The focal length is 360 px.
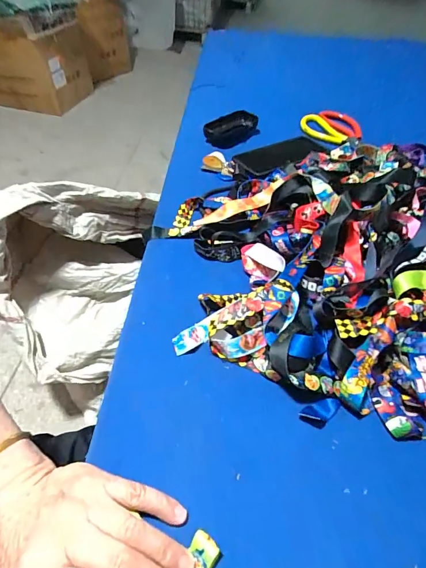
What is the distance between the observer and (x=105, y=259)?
988mm

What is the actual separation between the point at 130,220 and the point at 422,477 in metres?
0.832

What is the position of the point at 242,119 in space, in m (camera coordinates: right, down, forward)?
(0.056, -0.311, 0.674)

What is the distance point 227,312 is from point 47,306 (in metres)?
0.810

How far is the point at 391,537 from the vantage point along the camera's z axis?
27.0 cm

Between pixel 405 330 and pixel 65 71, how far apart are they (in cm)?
260.3

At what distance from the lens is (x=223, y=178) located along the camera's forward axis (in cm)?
58.1

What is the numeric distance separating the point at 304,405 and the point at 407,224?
0.249 m

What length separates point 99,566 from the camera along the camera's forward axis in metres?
0.221

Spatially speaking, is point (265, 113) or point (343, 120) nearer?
point (343, 120)

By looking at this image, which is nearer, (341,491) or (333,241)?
(341,491)

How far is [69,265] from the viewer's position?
955mm

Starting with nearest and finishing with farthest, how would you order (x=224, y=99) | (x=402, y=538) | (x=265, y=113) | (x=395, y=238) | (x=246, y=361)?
(x=402, y=538), (x=246, y=361), (x=395, y=238), (x=224, y=99), (x=265, y=113)

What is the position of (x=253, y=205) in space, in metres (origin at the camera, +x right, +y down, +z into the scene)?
(0.056, -0.107, 0.491)

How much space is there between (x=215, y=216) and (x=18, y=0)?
2230 millimetres

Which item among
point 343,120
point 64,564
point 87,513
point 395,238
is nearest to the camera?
point 64,564

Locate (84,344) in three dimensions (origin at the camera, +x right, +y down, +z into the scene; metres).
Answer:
(-0.371, 0.176, 1.033)

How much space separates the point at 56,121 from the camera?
6.933 feet

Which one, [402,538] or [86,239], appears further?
[86,239]

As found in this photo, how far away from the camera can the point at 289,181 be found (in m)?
0.478

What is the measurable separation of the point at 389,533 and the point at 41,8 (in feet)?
8.408

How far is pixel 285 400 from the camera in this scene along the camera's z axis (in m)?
0.335

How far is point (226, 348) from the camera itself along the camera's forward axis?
1.154 ft
